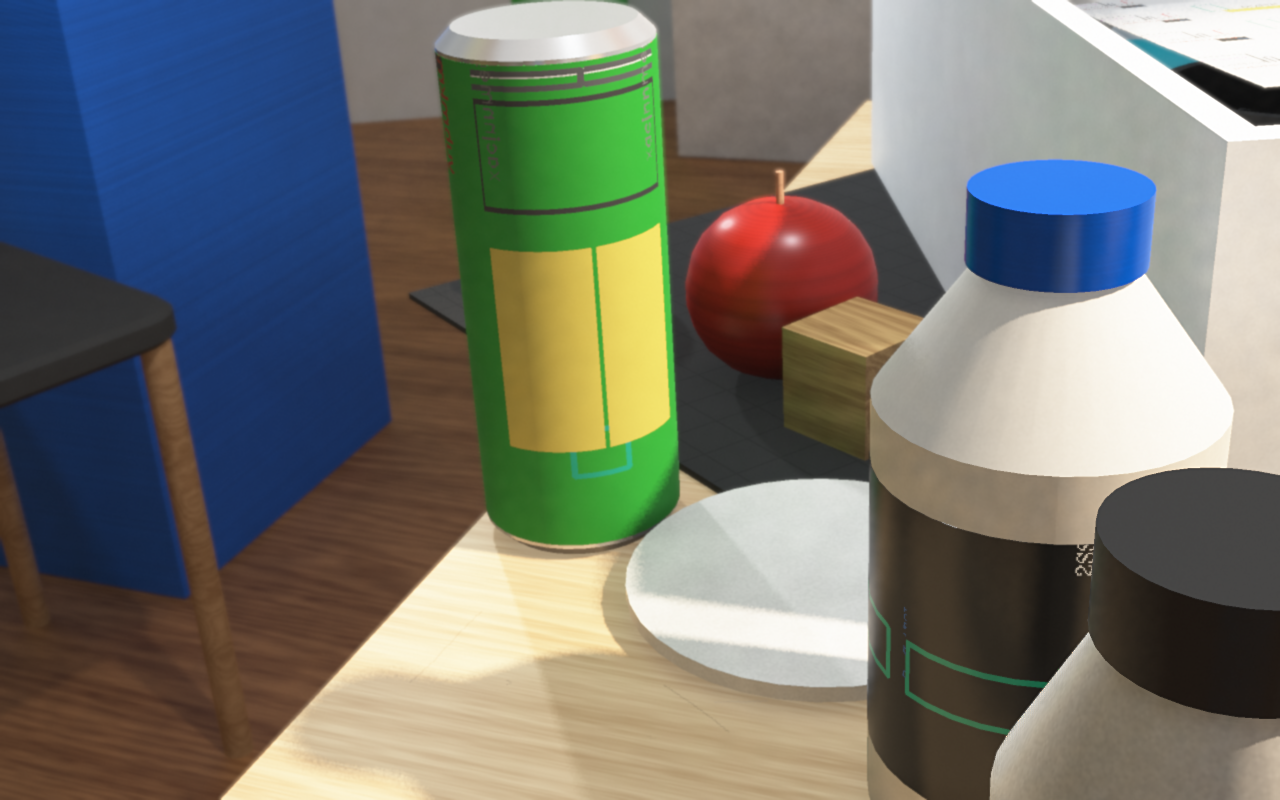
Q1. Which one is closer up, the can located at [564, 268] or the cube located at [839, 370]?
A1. The can, I think.

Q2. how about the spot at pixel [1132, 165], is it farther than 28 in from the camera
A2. no

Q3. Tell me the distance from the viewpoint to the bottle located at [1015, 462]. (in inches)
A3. 9.5 in from the camera.

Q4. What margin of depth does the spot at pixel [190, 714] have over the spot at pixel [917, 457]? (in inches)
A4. Roughly 50.5 in.

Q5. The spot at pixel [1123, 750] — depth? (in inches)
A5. Its depth is about 6.4 in.

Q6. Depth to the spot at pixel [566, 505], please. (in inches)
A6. About 15.2 in from the camera.

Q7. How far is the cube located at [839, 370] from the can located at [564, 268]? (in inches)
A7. Best guess: 4.0 in.

